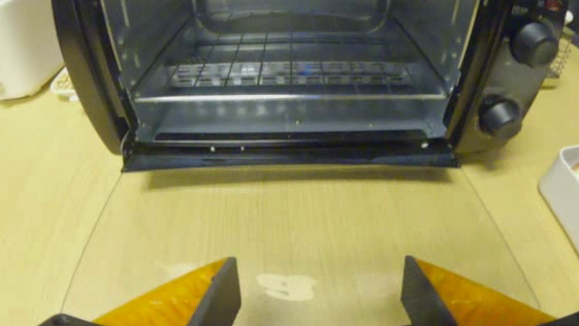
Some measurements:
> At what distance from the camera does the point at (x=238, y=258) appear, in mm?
229 millimetres.
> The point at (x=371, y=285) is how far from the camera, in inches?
8.3 inches.
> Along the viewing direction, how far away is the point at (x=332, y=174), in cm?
27.9 centimetres.
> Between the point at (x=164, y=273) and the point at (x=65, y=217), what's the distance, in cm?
11.9 centimetres.
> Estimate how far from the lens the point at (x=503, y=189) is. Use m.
0.256 metres.
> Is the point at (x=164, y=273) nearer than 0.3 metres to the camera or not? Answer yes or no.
Yes.
